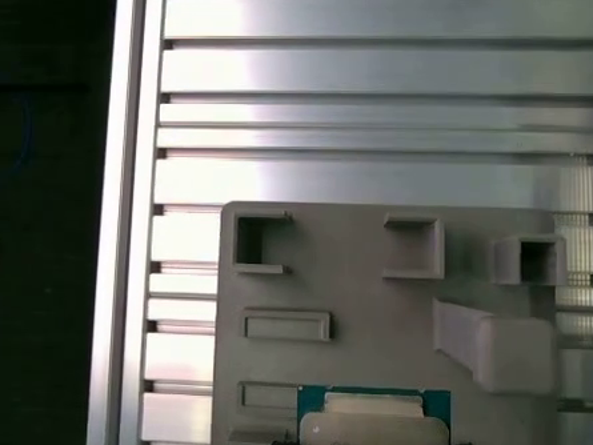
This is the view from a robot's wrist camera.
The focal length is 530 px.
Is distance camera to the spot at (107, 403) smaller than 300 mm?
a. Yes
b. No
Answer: b
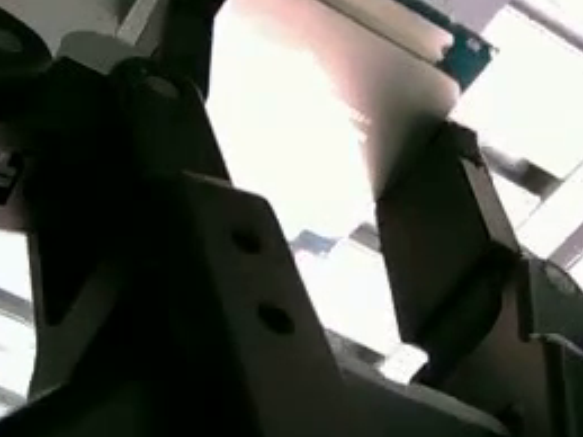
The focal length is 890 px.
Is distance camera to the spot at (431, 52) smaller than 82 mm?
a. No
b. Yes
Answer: a
